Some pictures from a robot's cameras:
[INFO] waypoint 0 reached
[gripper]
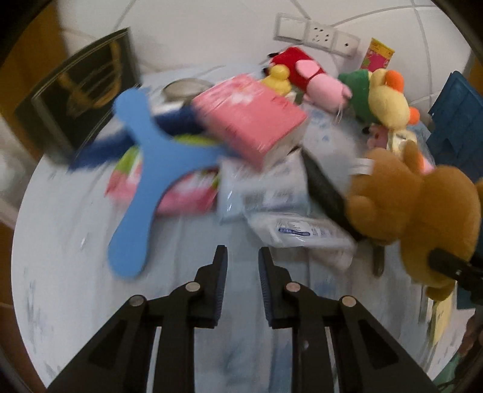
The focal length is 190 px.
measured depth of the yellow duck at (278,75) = 260 mm.
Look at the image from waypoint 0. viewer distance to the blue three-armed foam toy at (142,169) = 192 mm.
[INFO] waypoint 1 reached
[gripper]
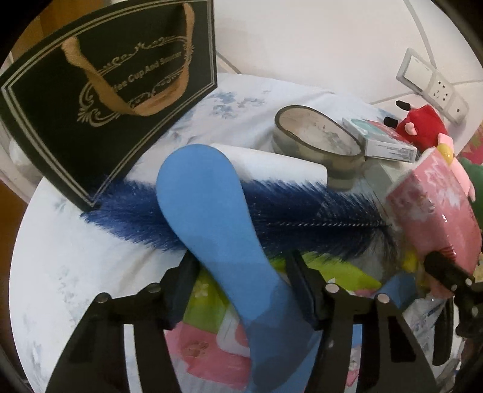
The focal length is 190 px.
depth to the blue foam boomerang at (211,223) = 101 mm.
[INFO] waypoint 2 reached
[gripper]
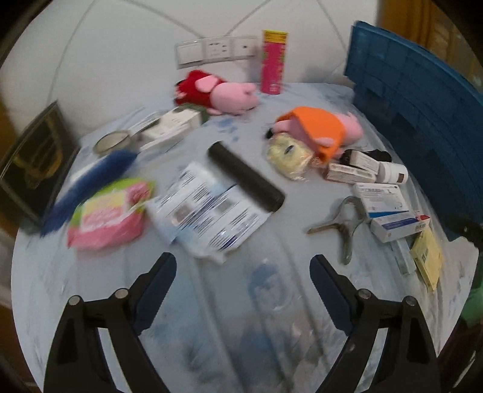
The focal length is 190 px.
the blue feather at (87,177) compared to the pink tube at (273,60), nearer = The blue feather.
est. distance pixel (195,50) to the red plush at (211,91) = 201 mm.
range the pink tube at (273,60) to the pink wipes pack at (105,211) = 516 mm.
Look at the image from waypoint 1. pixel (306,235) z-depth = 119 mm.
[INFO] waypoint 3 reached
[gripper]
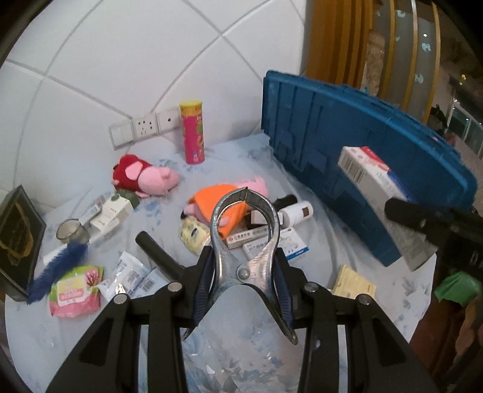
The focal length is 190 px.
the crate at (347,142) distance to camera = 301 mm.
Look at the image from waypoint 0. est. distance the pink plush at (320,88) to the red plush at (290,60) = 88 mm.
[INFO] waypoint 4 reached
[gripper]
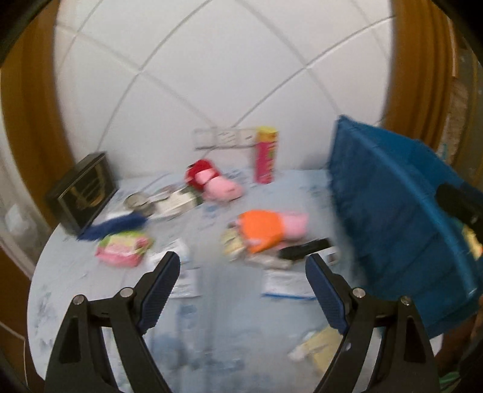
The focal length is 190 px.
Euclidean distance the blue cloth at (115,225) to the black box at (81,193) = 180 mm.
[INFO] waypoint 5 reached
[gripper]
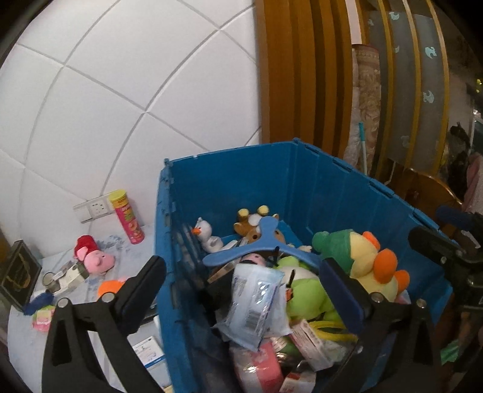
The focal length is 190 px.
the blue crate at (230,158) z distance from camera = 510 mm.
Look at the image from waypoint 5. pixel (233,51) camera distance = 530 mm.
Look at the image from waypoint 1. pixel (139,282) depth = 131 mm.
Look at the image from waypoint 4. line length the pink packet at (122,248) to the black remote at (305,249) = 474 mm.
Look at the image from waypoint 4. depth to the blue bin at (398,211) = 234 mm.
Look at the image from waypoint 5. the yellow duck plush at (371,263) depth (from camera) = 190 mm.
